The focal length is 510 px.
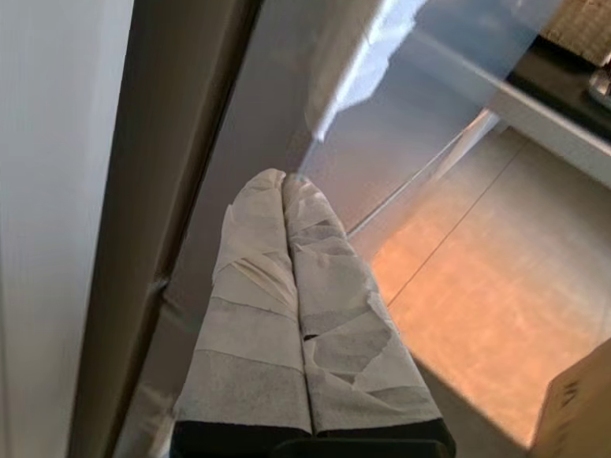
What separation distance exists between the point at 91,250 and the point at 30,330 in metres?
0.055

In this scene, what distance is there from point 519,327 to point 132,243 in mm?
1657

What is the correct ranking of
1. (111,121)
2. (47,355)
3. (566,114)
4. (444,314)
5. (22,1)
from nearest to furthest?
1. (22,1)
2. (111,121)
3. (47,355)
4. (566,114)
5. (444,314)

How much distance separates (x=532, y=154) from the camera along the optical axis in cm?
257.2

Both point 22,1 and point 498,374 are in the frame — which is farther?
point 498,374

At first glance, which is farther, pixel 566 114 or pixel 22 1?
pixel 566 114

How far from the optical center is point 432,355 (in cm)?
151.8

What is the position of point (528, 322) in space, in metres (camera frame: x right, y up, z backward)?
(0.704, -0.297, -1.757)

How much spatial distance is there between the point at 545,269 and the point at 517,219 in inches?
9.96

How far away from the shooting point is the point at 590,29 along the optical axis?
0.901m

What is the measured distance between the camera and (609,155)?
0.748 m

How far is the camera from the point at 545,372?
162.8 cm

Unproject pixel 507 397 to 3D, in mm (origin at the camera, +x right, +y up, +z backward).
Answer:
(548, -466, -1509)

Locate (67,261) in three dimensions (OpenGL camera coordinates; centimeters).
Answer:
(-12.3, -1.7, -25.0)

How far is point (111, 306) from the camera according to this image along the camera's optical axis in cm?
32.4

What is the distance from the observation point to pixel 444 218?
1.998 m

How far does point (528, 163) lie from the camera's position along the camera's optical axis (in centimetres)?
249.8

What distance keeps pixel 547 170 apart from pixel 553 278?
740 mm

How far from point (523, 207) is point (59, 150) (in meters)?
2.261

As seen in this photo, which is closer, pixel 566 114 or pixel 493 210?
pixel 566 114

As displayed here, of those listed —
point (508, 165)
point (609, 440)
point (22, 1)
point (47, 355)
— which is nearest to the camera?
point (22, 1)

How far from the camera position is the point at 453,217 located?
2025 millimetres

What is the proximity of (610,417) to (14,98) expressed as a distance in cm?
135.9
